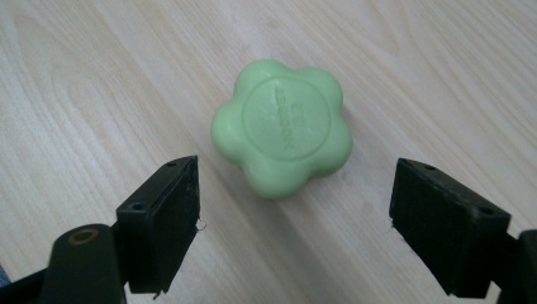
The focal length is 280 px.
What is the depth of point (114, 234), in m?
0.064
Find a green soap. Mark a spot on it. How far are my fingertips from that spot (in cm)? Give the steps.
Where the fingertips would meet: pixel (289, 167), depth ≈ 11.2 cm
Green soap: pixel (280, 132), depth ≈ 11.9 cm
Forward = object depth - fingertip depth = 11.9 - 11.2 = 0.7 cm
Right of the fingertips ≈ -0.3 cm
Down from the fingertips ≈ -1.5 cm
Straight-line distance = √(forward² + right² + down²) = √(0.7² + (-0.3)² + (-1.5)²) = 1.7 cm
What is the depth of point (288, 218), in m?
0.148
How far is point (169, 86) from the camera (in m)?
0.156
